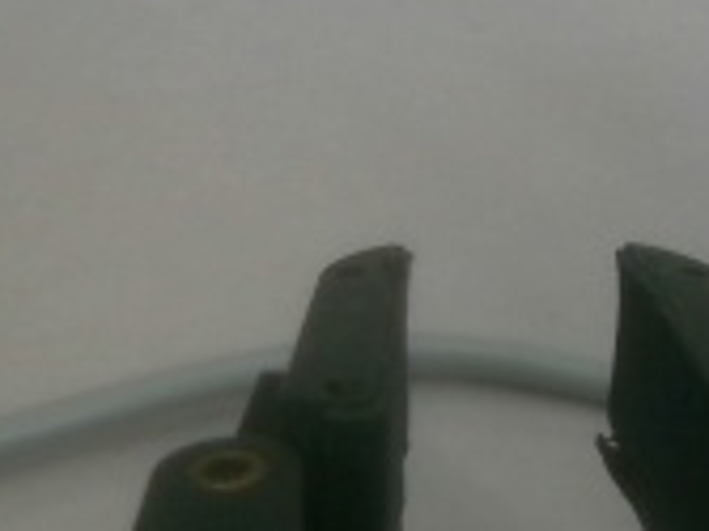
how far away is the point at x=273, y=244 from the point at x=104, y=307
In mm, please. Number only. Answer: 33
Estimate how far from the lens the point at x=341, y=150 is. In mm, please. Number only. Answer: 187
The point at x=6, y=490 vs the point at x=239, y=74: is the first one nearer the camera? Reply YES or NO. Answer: YES
